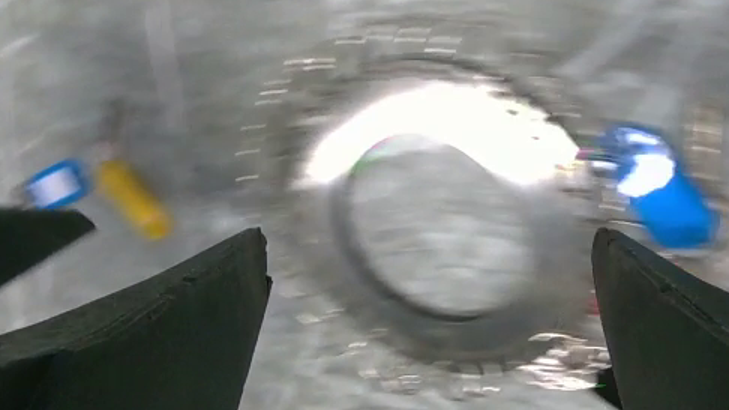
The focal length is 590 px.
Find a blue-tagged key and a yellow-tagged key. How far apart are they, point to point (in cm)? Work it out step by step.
Blue-tagged key: pixel (669, 203), depth ≈ 20.0 cm
Yellow-tagged key: pixel (116, 179), depth ≈ 30.1 cm
Difference across the image ≈ 24.6 cm
Depth difference = 30.1 − 20.0 = 10.1 cm
Distance = √(difference across the image² + depth difference²) = √(24.6² + 10.1²) = 26.6 cm
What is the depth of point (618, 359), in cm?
12.9
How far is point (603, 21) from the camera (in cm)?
18.7
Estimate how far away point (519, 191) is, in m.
0.222
